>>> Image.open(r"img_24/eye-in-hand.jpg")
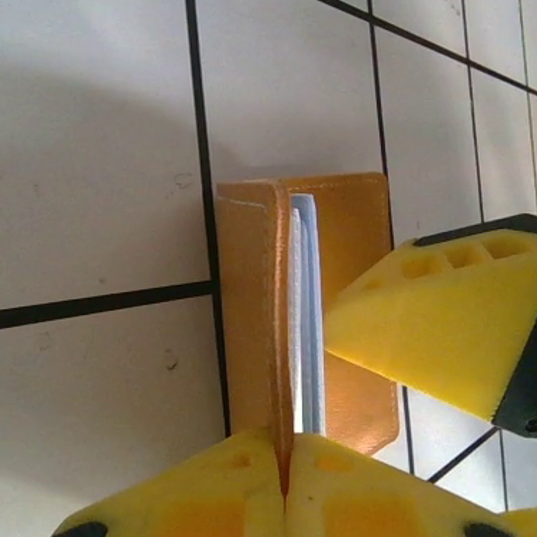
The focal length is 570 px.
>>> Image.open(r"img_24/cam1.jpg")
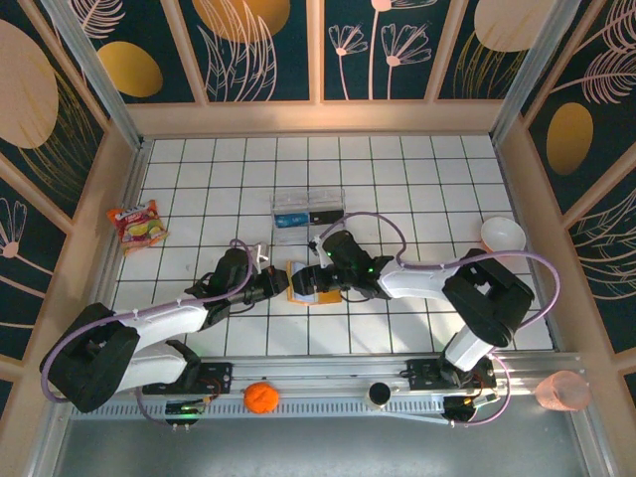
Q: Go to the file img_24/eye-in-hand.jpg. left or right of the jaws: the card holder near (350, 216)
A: right
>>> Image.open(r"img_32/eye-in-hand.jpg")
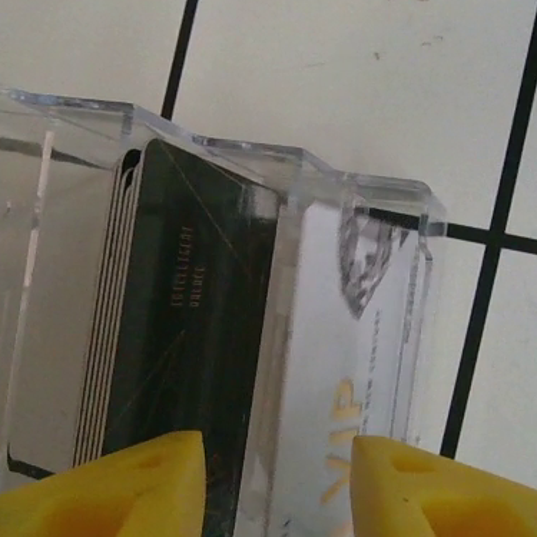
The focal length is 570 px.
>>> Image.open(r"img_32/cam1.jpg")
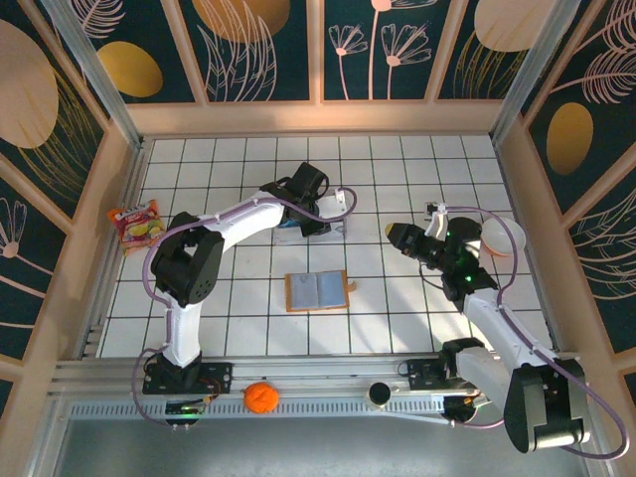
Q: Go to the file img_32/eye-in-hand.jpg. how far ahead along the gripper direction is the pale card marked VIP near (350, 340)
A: 3.5 centimetres
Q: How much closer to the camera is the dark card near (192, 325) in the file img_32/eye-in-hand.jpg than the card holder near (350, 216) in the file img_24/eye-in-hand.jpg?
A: 7.7 centimetres
